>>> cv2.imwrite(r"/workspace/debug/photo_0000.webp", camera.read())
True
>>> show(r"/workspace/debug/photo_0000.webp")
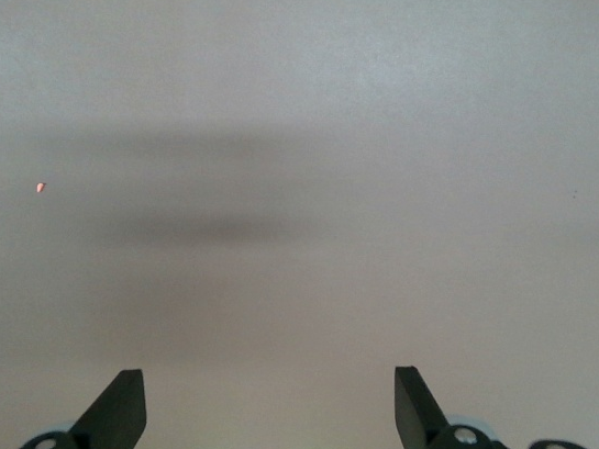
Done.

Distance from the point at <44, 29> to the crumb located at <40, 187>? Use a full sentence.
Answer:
The real-world distance between the crumb located at <40, 187> and the point at <44, 29> is approximately 7 inches.
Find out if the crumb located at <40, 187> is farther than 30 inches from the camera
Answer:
nope
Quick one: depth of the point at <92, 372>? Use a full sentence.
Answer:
The z-distance from the camera to the point at <92, 372> is 23 inches.
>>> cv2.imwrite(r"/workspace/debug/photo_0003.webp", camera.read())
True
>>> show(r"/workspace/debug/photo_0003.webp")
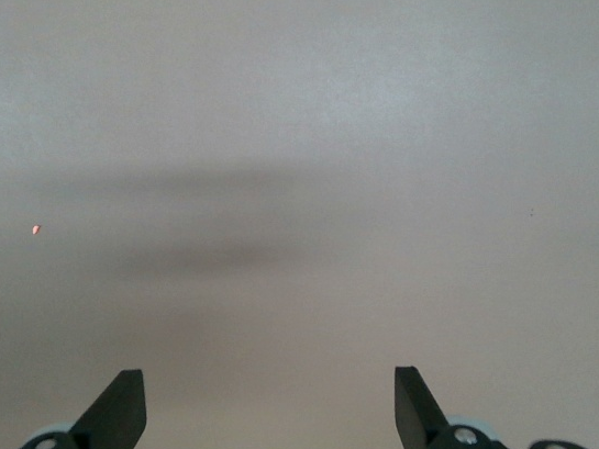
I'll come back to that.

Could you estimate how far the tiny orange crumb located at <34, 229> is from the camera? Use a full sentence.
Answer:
The camera sees the tiny orange crumb located at <34, 229> at a depth of 22 inches.
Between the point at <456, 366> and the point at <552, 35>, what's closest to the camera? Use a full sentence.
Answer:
Between the point at <456, 366> and the point at <552, 35>, the one closer to the camera is the point at <552, 35>.
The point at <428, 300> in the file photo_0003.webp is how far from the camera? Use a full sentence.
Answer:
The point at <428, 300> in the file photo_0003.webp appears at a camera distance of 23 inches.
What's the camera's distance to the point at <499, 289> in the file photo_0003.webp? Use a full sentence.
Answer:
Along the camera's viewing axis, the point at <499, 289> in the file photo_0003.webp is 23 inches out.
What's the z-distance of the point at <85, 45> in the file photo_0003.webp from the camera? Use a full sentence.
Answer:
The scene depth at the point at <85, 45> in the file photo_0003.webp is 20 inches.
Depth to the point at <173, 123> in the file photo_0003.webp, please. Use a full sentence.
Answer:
The camera is separated from the point at <173, 123> in the file photo_0003.webp by 21 inches.
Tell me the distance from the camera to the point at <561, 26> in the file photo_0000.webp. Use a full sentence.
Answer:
The camera is separated from the point at <561, 26> in the file photo_0000.webp by 18 inches.
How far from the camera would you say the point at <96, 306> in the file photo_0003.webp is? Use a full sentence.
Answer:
From the lens, the point at <96, 306> in the file photo_0003.webp is about 23 inches away.
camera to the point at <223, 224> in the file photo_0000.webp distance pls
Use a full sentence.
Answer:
The z-distance from the camera to the point at <223, 224> in the file photo_0000.webp is 21 inches.
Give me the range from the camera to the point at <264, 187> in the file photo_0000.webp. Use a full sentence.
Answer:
The distance from the camera to the point at <264, 187> in the file photo_0000.webp is 20 inches.
